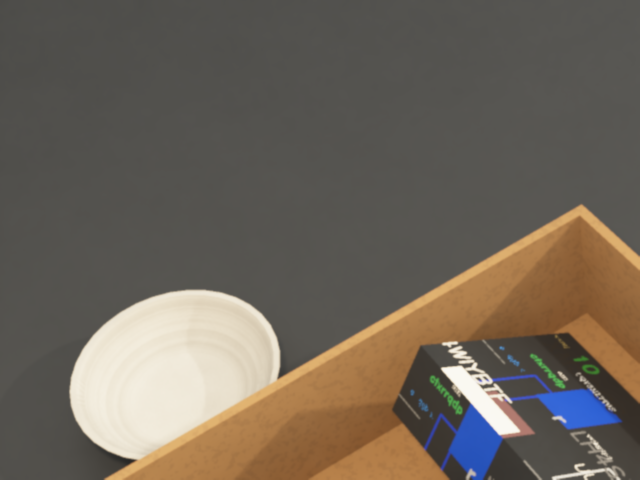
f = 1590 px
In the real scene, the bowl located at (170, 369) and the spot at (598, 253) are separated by 229 millimeters, point to point.
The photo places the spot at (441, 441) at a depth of 690 millimeters.
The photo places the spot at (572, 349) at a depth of 742 millimeters.
